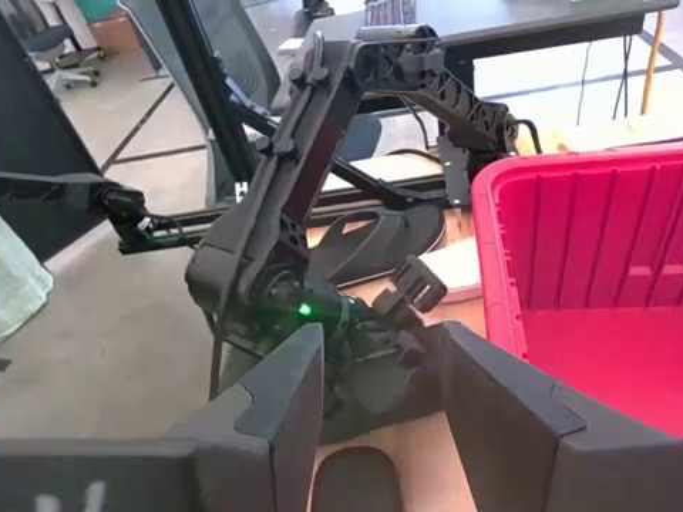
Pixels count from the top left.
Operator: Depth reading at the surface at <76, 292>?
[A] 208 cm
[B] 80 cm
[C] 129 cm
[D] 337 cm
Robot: A
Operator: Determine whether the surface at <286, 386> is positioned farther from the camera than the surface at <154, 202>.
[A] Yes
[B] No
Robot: B
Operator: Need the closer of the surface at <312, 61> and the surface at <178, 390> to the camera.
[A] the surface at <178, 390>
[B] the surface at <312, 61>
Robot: B
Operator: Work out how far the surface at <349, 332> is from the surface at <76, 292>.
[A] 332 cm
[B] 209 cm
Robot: B
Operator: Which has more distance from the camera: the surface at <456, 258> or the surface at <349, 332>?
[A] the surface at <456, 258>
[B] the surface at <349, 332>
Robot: A
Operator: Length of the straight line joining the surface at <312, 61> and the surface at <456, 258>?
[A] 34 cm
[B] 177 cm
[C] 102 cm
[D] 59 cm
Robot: A
